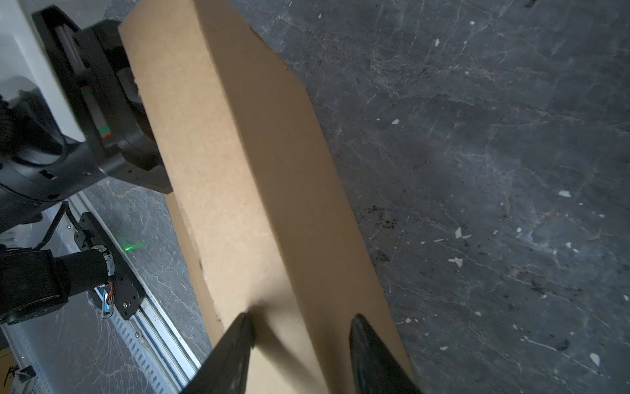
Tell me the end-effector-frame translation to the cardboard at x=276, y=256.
You'd move 1.1 cm left, 2.9 cm up and 0.6 cm forward.

